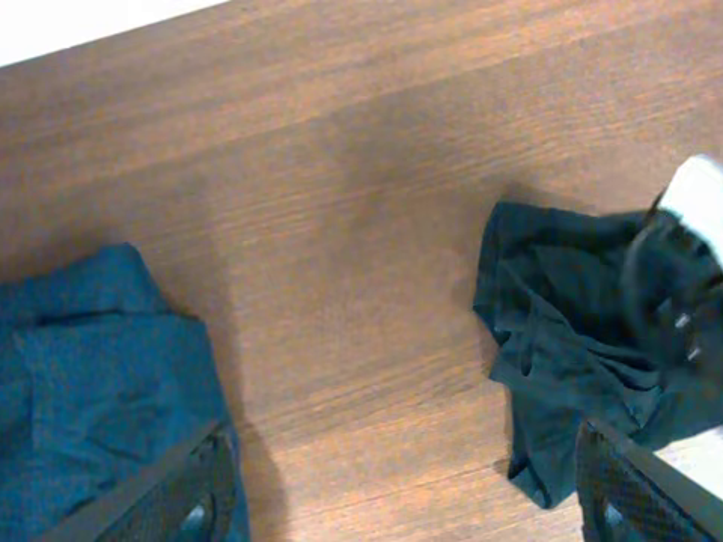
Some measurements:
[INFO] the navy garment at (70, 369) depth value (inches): 14.3
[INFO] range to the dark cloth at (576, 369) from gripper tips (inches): 12.5
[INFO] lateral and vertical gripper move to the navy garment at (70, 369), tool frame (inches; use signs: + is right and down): [-10.0, 6.1]
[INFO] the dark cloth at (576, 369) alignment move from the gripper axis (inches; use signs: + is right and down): [5.2, 6.5]
